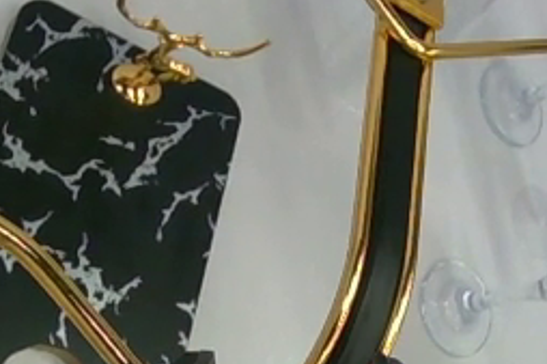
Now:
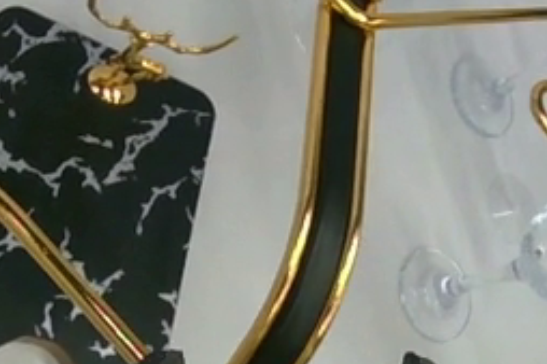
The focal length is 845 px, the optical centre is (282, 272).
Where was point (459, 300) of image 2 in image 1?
[480, 316]
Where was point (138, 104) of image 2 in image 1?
[163, 105]
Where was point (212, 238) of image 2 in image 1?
[233, 246]
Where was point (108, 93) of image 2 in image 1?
[132, 93]
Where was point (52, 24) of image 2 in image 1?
[77, 19]
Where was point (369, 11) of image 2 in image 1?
[427, 40]
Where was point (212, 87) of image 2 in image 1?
[239, 90]
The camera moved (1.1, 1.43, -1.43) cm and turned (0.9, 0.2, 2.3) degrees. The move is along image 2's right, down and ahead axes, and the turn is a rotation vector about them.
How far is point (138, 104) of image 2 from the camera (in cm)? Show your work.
Match in image 1: (163, 105)
Lens distortion: small
Without the rotation = (163, 105) rotated by (-0.9, -0.2, -2.3) degrees = (154, 124)
Disparity in y = 124 - 104 = 20 px
Pixels from centre = 124 - 272 = -148 px
Depth = (focal length * move down - pixels from centre * move ahead) / disparity = (845 * 1.43 - (-148) * (-1.43)) / 20 = (1208.35 - 211.64) / 20 = 996.71 / 20 = 49.8 cm
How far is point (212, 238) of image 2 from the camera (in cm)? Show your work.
Match in image 1: (233, 246)
Lens distortion: small
Without the rotation = (233, 246) rotated by (-0.9, -0.2, -2.3) degrees = (229, 261)
Disparity in y = 261 - 238 = 23 px
Pixels from centre = 261 - 272 = -11 px
Depth = (focal length * move down - pixels from centre * move ahead) / disparity = (845 * 1.43 - (-11) * (-1.43)) / 23 = (1208.35 - 15.73) / 23 = 1192.62 / 23 = 51.9 cm
